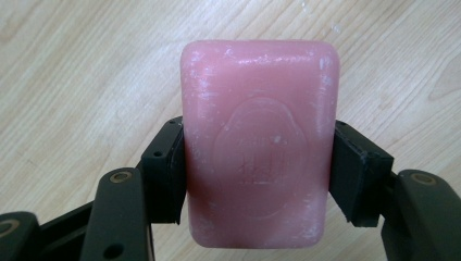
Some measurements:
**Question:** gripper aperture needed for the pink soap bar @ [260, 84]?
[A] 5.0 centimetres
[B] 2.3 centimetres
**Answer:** A

